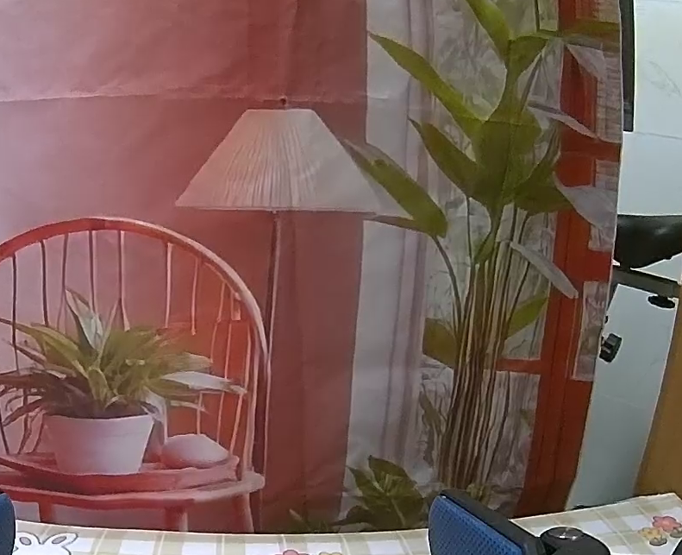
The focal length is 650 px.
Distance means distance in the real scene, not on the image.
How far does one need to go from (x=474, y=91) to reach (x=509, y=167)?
108mm

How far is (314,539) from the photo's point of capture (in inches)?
25.60

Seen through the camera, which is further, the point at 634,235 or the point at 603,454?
the point at 603,454

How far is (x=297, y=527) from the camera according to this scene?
33.87 inches

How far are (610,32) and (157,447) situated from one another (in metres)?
0.85

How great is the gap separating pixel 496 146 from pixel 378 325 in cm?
27.8

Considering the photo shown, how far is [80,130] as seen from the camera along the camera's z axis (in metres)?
0.68

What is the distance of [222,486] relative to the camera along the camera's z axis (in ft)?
2.68

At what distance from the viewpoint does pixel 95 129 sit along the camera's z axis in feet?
2.23

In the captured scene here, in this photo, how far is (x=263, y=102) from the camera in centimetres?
72.2

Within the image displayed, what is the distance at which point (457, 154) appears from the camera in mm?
797

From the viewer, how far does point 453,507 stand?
0.13 meters

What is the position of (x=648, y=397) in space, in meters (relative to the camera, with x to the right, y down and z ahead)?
(0.666, 0.233, 1.248)

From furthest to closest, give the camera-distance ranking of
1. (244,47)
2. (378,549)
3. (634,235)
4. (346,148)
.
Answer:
(634,235) → (346,148) → (244,47) → (378,549)

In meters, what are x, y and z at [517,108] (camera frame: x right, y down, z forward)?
(0.236, -0.221, 0.805)

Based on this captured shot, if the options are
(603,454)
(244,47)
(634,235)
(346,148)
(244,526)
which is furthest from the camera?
(603,454)

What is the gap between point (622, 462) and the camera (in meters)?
1.26

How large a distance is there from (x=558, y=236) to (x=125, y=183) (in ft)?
1.86

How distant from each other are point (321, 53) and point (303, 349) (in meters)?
0.36

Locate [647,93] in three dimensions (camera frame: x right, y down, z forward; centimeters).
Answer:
(68.7, -40.9, 126.8)

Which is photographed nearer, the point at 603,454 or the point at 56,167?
the point at 56,167

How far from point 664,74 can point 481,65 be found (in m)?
0.72
